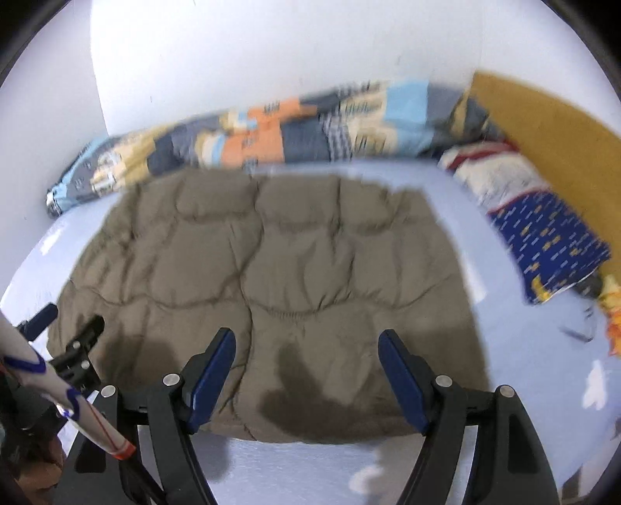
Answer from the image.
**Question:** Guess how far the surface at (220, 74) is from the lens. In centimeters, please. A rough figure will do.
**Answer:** Close to 73 cm.

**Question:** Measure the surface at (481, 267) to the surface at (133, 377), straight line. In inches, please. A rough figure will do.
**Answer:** ~18 in

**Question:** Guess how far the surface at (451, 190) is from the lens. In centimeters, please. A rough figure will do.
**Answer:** Roughly 48 cm from the viewpoint.

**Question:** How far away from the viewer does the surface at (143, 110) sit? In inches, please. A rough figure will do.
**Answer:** Roughly 31 in.

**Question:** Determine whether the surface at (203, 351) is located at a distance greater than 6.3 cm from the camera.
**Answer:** yes

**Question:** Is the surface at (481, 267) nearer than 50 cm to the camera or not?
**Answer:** yes

